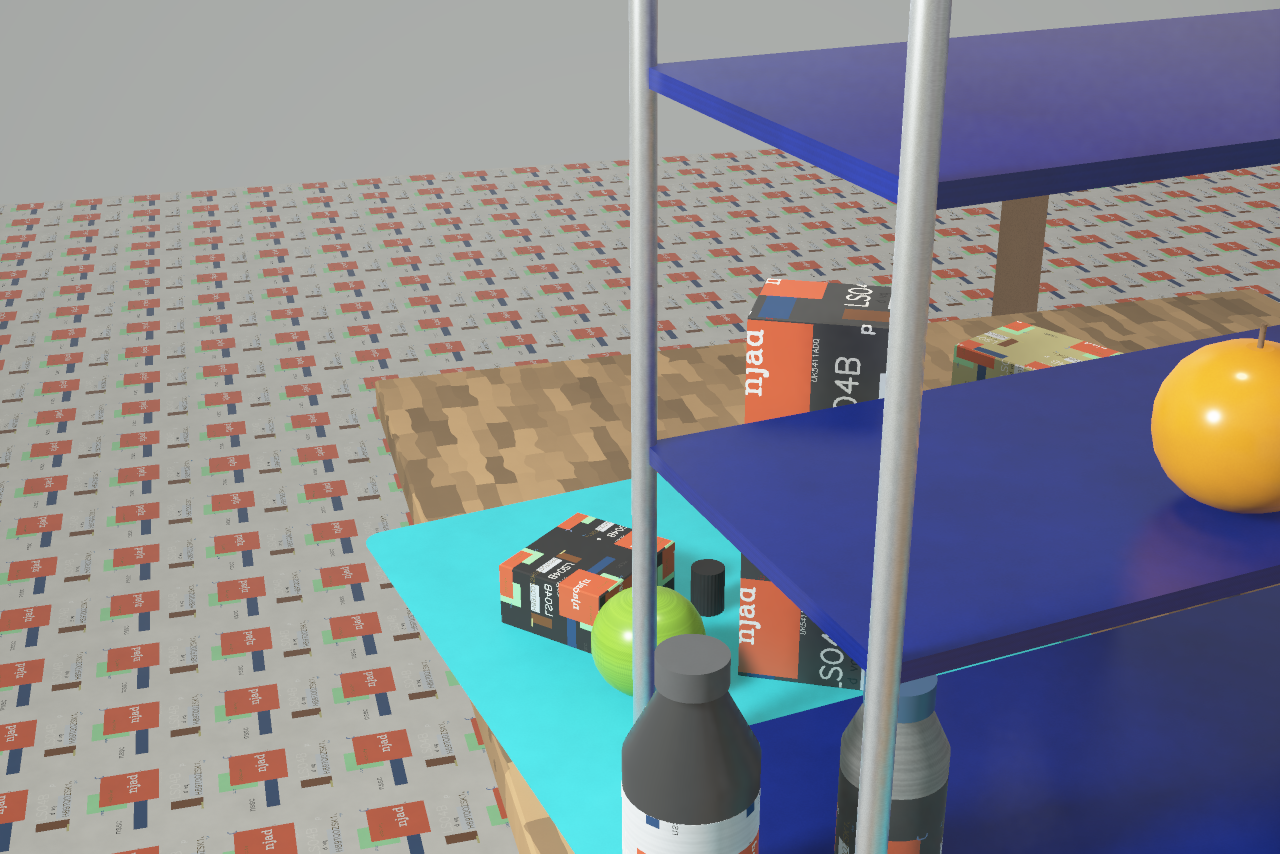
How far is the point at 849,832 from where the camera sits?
66.5 cm

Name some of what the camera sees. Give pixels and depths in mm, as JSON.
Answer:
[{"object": "bottle", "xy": [691, 759], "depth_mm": 604}, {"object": "box", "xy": [573, 578], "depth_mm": 888}]

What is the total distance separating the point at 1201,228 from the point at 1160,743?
4.156 m

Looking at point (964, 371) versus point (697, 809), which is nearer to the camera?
point (697, 809)

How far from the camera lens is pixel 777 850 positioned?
718mm

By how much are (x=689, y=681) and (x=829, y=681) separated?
274 mm

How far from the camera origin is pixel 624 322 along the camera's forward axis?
3.910 metres

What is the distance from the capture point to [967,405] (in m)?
0.756

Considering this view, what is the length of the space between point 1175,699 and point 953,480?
9.56 inches

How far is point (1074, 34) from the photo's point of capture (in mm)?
710

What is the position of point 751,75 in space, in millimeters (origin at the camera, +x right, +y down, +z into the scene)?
(45, -141, 627)

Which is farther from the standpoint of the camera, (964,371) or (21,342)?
(21,342)

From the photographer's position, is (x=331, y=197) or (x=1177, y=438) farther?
(x=331, y=197)

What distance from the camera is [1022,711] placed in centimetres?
82.0

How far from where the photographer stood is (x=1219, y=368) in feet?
2.053

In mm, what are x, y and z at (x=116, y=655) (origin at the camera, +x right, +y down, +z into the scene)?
(-839, 366, 2502)

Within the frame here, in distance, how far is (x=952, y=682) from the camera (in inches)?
33.27

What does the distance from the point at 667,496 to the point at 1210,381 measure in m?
0.499
